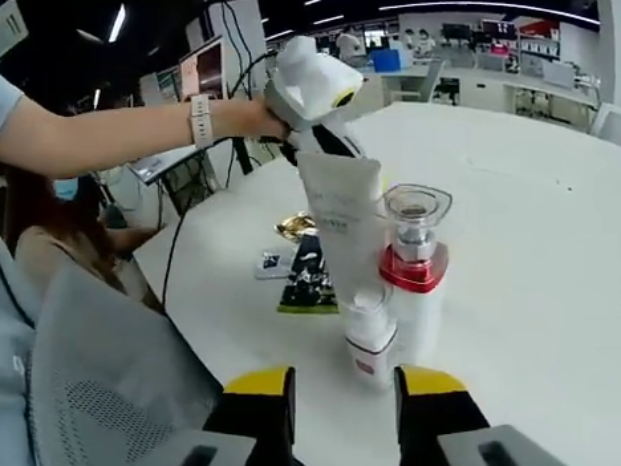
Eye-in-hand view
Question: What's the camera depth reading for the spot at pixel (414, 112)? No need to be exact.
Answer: 925 millimetres

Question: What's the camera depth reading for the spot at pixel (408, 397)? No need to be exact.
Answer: 74 millimetres

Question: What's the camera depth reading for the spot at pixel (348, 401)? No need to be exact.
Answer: 211 millimetres

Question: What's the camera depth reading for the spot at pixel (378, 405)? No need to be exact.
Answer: 200 millimetres

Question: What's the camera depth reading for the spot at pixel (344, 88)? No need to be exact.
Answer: 215 millimetres

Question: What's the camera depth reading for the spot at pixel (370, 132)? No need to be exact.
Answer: 788 millimetres

